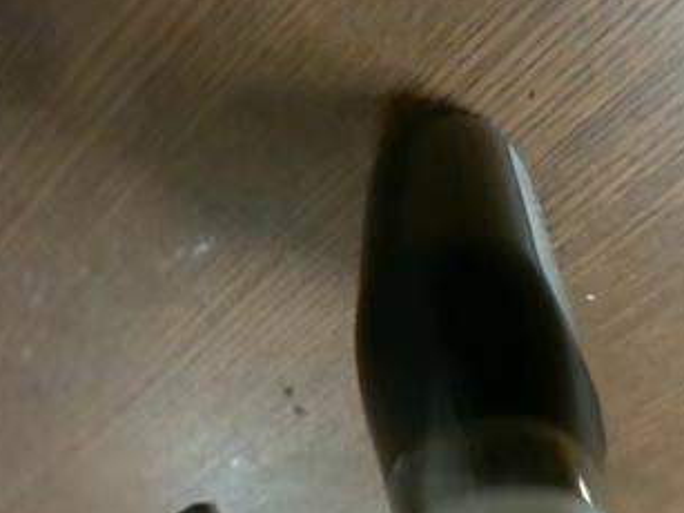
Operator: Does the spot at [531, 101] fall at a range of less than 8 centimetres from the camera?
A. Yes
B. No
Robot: B
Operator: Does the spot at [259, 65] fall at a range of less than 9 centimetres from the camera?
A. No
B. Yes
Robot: A
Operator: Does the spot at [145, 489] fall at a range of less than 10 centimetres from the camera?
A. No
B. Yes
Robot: A
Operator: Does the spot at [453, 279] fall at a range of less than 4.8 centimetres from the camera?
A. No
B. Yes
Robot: A
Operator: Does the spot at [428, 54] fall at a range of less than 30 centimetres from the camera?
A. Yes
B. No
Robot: A
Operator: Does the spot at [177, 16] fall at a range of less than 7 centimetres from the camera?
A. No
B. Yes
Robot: A
